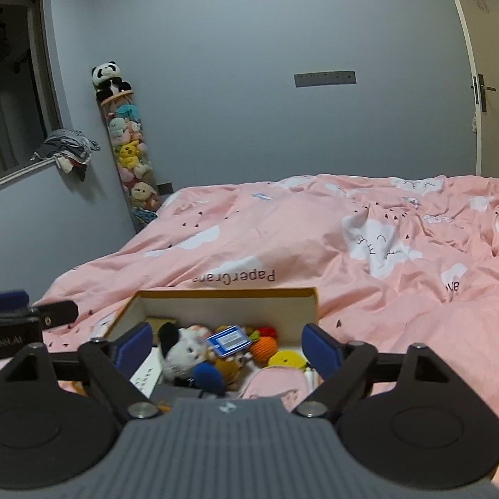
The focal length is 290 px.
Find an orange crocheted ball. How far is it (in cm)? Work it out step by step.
Pixel: (266, 347)
Endpoints: (253, 358), (273, 338)
Size in the image = √((273 − 253)² + (358 − 338)²) = 28 px
Physical size ≈ 4.3 cm
Distance from the camera = focal length × physical size ÷ size in the image = 290 × 4.3 ÷ 28 = 44.5 cm
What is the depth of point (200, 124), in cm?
189.6
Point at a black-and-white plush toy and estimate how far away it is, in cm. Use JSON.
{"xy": [108, 82], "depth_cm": 171.1}
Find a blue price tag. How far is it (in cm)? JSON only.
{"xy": [232, 340], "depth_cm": 40.0}
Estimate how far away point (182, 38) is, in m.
1.585
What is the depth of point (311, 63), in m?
1.529
